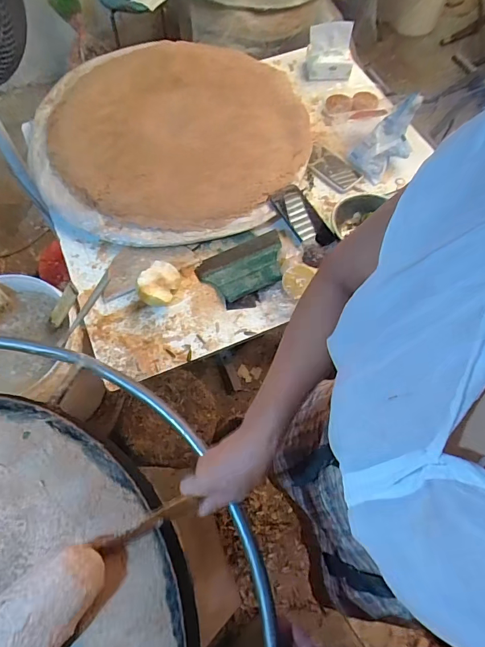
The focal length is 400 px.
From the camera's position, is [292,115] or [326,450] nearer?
[326,450]

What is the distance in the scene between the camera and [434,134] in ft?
4.30

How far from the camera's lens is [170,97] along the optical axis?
1.03 m

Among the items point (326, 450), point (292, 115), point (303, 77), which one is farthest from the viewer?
point (303, 77)

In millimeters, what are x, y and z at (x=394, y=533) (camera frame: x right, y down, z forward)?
(110, 152, 292)

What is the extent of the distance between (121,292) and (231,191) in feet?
1.08

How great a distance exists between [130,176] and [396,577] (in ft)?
2.91

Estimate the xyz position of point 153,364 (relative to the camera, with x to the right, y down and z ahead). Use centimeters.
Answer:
(-16.9, 7.9, 76.7)

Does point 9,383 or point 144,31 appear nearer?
point 9,383

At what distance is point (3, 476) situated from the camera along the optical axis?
1.643ft

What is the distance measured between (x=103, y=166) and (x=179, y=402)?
2.160 feet

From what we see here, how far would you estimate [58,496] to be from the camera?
49.3 cm

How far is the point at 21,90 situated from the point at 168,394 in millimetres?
1841

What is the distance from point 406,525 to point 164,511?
0.929 ft

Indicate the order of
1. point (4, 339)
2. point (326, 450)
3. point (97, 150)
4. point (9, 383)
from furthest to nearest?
point (97, 150) > point (9, 383) > point (4, 339) > point (326, 450)

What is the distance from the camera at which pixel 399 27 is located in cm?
205.9

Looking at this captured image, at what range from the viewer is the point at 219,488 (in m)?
0.46

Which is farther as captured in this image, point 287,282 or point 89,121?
point 89,121

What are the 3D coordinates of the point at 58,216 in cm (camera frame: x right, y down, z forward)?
(-41.9, -24.3, 91.7)

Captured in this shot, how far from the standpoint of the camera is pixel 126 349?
2.571 feet

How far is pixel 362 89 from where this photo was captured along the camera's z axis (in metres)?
1.08

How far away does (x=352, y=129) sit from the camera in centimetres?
104.1

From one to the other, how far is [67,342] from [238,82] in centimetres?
77.6
